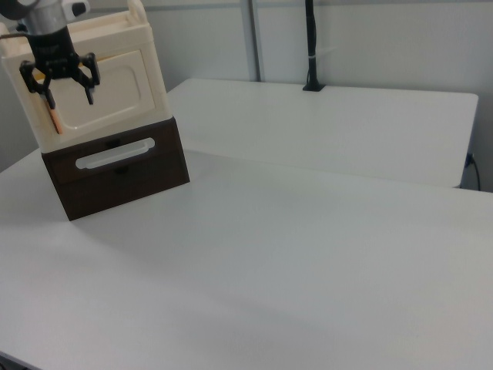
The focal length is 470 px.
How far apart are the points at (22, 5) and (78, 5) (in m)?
0.16
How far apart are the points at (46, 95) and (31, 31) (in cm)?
15.2
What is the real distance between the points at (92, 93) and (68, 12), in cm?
16.9
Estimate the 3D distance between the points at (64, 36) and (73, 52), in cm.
4.1
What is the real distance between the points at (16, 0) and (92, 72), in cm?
22.9
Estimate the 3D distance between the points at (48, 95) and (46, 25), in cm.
16.7
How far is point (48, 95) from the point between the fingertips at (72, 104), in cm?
5.0
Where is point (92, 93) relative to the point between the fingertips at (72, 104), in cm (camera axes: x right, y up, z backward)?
4.8, 2.0, 1.6
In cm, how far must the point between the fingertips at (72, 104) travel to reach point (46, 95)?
5.4
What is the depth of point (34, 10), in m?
0.80
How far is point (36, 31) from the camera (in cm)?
83.0
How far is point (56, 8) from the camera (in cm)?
82.7
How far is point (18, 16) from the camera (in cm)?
74.2
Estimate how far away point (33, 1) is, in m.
0.75
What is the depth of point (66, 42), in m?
0.88
